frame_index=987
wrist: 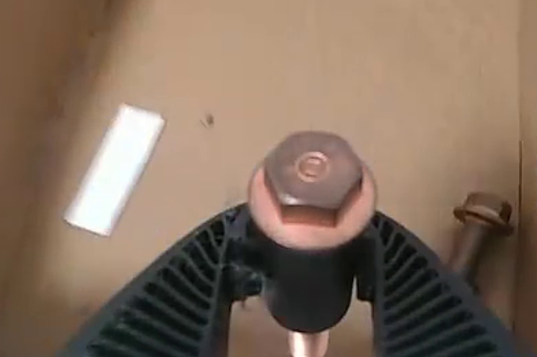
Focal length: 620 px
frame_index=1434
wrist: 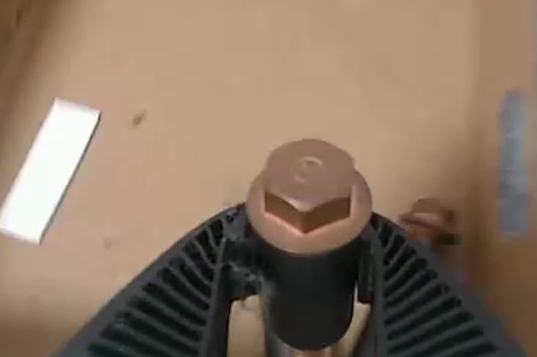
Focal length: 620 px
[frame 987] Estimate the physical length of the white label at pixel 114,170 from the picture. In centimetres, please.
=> 5.0cm
